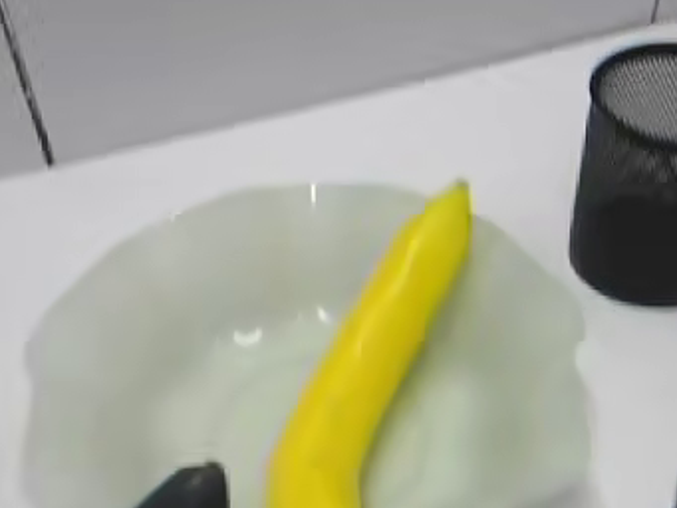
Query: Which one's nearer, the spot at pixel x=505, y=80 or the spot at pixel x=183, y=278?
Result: The spot at pixel x=183, y=278.
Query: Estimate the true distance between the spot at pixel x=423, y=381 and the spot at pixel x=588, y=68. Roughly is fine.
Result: 277 mm.
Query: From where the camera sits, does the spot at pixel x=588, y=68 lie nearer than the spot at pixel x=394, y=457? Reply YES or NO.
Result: NO.
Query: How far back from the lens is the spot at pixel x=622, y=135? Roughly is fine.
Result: 397 mm.
